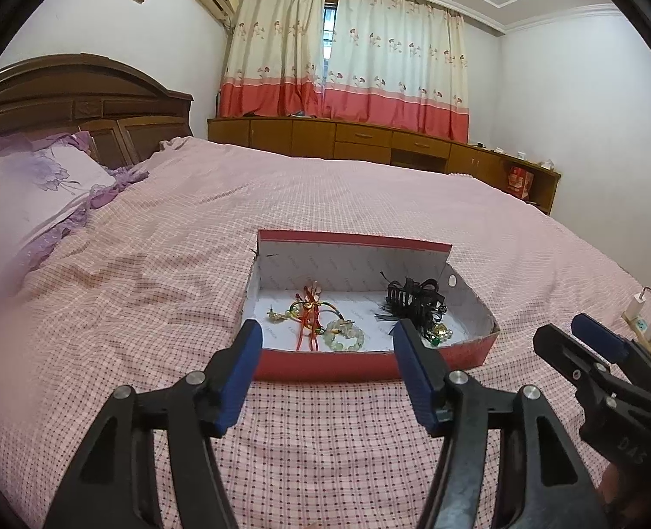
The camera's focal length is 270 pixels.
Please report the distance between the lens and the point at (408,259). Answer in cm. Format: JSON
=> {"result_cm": 35.6}
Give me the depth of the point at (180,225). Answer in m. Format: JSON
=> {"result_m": 0.494}
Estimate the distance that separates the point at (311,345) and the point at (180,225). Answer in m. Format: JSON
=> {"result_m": 0.402}
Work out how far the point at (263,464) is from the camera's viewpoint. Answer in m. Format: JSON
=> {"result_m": 0.151}
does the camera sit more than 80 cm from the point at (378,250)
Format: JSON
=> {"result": false}
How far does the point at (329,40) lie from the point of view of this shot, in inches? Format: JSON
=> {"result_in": 75.9}
